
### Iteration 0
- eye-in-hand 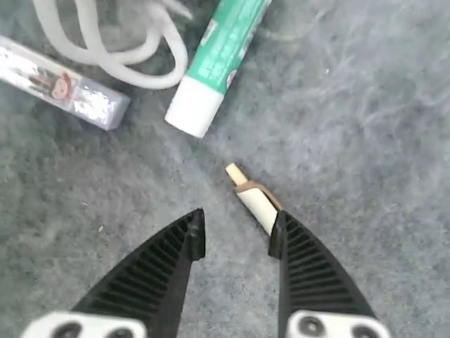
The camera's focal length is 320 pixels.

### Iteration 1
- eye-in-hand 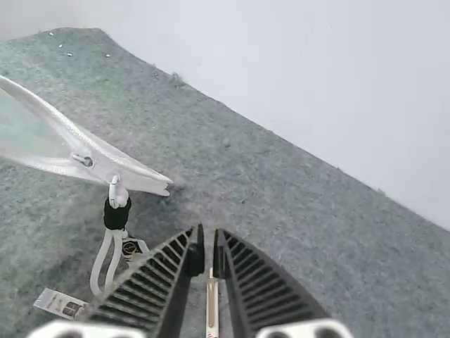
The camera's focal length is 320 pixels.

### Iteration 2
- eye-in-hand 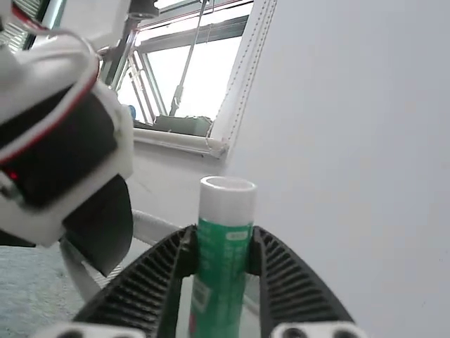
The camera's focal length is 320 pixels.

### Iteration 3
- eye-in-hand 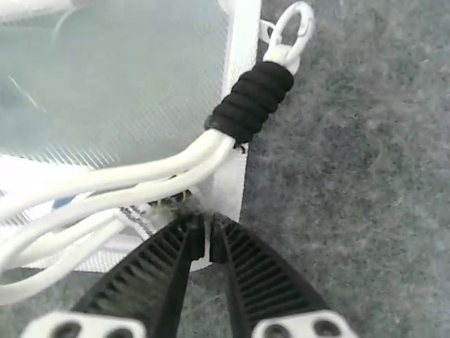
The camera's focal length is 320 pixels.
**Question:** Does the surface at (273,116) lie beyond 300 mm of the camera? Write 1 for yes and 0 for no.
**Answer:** 0

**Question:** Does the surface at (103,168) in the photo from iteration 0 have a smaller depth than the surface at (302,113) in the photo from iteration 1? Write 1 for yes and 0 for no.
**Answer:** 1

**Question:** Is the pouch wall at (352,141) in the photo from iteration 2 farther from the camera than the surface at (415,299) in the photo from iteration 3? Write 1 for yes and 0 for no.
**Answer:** 1

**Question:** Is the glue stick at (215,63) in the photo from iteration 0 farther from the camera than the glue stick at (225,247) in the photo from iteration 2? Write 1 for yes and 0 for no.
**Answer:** 1

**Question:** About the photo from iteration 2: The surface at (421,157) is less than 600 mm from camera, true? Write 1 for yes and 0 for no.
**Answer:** 1

